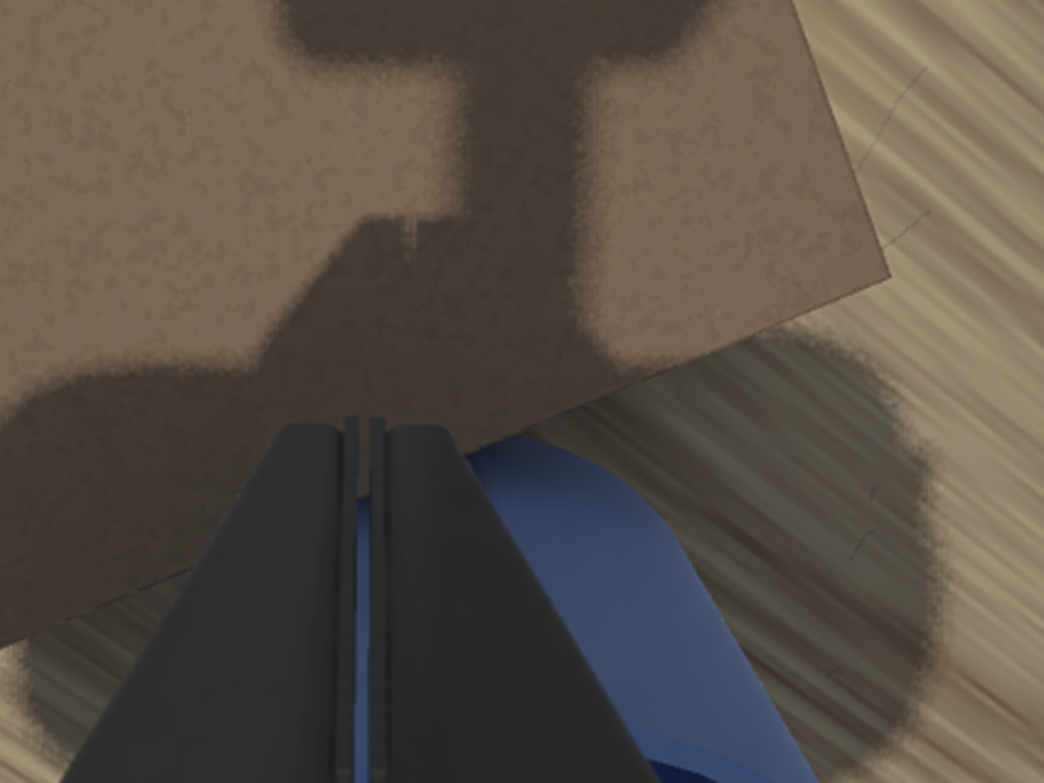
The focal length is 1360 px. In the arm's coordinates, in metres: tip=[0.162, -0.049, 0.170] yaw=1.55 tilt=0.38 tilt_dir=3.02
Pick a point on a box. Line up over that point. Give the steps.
Box: pixel (244, 195)
Spot straight below the gripper: (341, 228)
Gap right in the picture ≈ -0.013 m
Gap up in the picture ≈ 0.005 m
Picture right, in the arm's axes = (cos(yaw), sin(yaw)) = (cos(1.55), sin(1.55)) = (0.021, 1.000)
Picture up, in the arm's axes = (-sin(yaw), cos(yaw)) = (-1.000, 0.021)
Move = gap right × picture right + gap up × picture up = -0.013 × (0.021, 1.000) + 0.005 × (-1.000, 0.021) = (-0.005, -0.013) m
Target = tip + move = (0.162, -0.049) + (-0.005, -0.013) = (0.157, -0.062) m
Distance to move = √((-0.005)² + (-0.013)²) = 0.014 m
Lined up before moving (within 0.02 m)? 0.014 < 0.02, so yes
